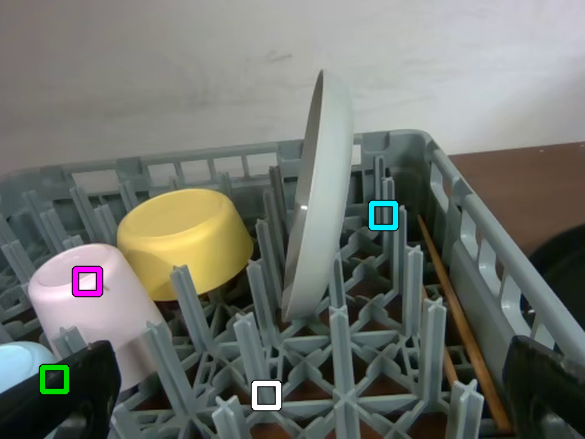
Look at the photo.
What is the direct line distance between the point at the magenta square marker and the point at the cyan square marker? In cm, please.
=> 27.5 cm
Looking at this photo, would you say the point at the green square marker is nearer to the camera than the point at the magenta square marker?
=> Yes
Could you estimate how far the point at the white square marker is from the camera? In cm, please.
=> 25.3 cm
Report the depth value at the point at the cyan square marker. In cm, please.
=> 40.8 cm
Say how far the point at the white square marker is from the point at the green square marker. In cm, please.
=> 19.7 cm
